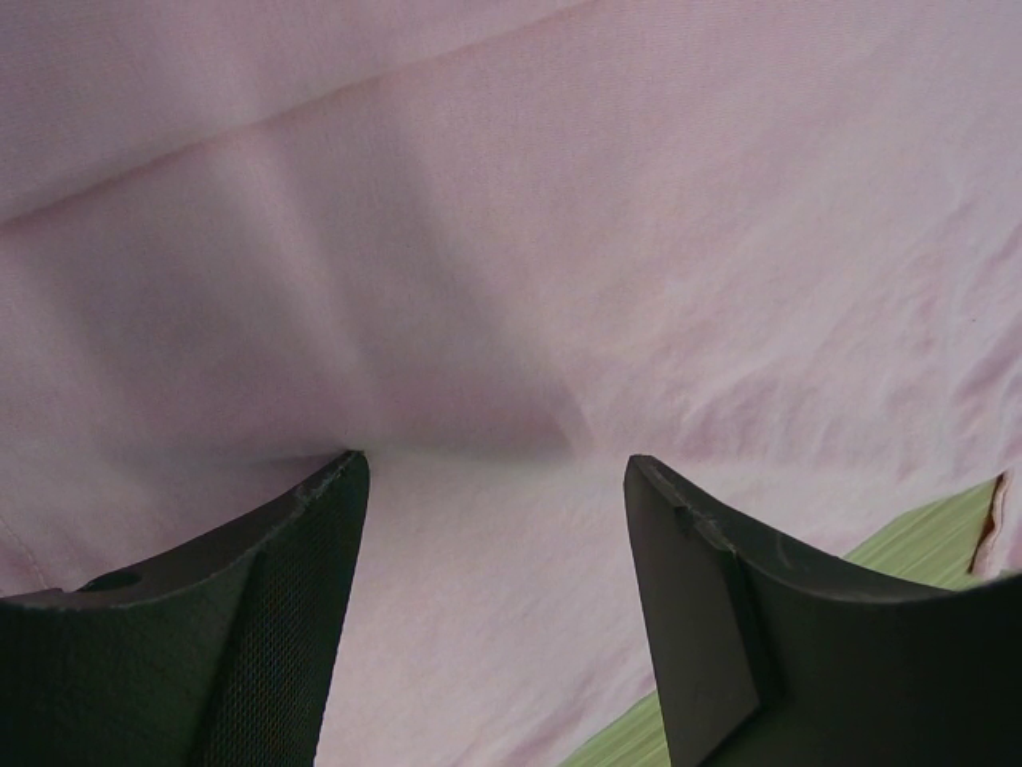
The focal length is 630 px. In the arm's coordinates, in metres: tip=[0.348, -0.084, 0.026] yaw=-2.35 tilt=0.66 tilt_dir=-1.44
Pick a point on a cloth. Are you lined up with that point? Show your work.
Cloth: pixel (508, 246)
Going straight down, the gripper lands at: (472, 436)
Error right in the image ≈ 0.009 m
Error up in the image ≈ 0.048 m
Image right, in the arm's axes = (cos(yaw), sin(yaw)) = (cos(-2.35), sin(-2.35)) = (-0.703, -0.711)
Image up, in the arm's axes = (-sin(yaw), cos(yaw)) = (0.711, -0.703)
Move = error right × image right + error up × image up = 0.009 × (-0.703, -0.711) + 0.048 × (0.711, -0.703) = (0.028, -0.040) m
Target = tip + move = (0.348, -0.084) + (0.028, -0.040) = (0.376, -0.124) m
Length of the move = √(0.028² + (-0.040)²) = 0.049 m
Lined up (within 0.02 m)? 0.049 ≥ 0.02, so no
